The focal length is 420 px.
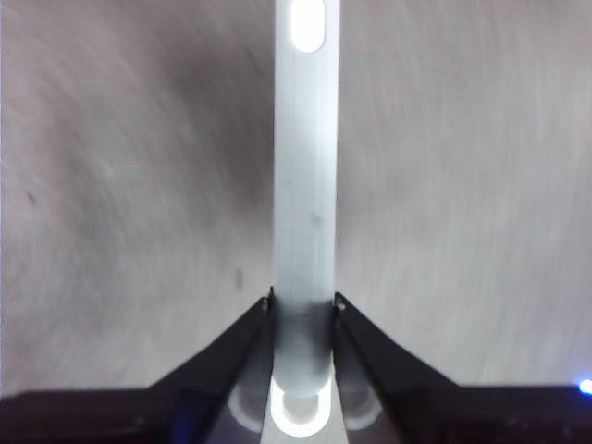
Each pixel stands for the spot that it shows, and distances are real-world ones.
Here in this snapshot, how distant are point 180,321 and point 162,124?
0.365 ft

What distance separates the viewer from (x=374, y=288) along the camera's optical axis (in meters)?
0.237

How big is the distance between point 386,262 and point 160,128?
14.9cm

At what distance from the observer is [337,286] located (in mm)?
236

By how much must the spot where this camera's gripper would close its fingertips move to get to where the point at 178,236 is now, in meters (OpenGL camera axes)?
(-0.070, 0.019, -0.102)

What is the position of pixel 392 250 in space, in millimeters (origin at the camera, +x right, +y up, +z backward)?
(51, -16, -238)

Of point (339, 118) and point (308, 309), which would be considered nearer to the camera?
point (308, 309)

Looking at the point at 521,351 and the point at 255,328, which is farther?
the point at 521,351

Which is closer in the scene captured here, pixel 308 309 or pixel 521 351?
pixel 308 309

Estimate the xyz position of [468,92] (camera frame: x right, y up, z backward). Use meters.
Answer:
(0.096, 0.075, -0.245)

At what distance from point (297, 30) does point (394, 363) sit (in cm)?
8.5

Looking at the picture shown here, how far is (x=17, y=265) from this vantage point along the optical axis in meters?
0.232

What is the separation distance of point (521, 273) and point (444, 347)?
0.061 metres

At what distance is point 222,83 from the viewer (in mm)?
241

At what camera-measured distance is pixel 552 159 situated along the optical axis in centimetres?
24.4

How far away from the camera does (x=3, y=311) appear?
0.229m

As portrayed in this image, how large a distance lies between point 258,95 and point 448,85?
11.0 centimetres

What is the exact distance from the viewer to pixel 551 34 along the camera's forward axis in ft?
0.814

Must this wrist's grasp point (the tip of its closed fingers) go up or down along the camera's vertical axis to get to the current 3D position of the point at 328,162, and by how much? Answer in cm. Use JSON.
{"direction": "up", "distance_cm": 4.3}

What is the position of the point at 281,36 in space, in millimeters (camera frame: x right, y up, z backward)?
(-6, 49, -111)

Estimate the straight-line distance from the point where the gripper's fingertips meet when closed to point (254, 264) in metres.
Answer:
0.106

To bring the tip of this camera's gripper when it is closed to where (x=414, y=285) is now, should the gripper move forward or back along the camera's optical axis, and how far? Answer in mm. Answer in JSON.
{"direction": "forward", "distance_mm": 105}

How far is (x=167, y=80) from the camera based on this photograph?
241 millimetres

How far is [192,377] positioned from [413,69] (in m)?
0.219

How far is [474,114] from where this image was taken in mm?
244
